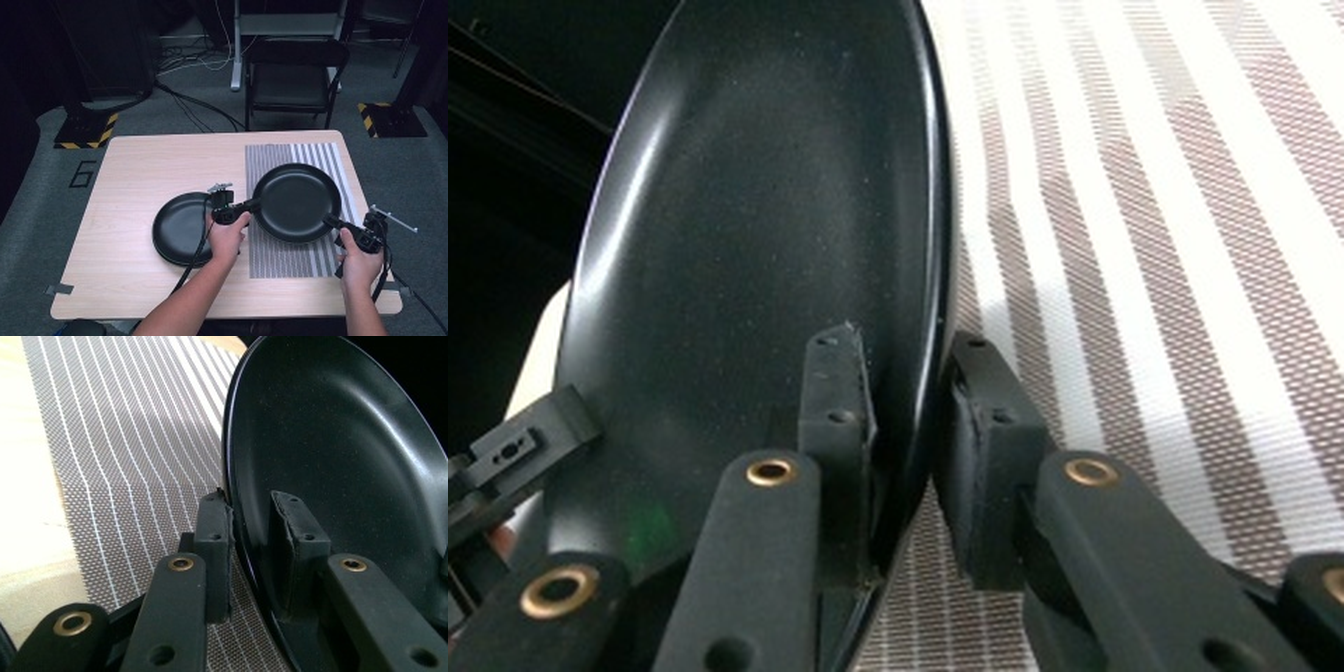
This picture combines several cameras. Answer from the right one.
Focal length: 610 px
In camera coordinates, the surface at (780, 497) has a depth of 6.7 cm.
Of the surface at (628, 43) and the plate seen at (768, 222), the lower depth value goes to the plate seen at (768, 222).
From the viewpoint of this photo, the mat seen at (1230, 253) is 17.9 cm away.
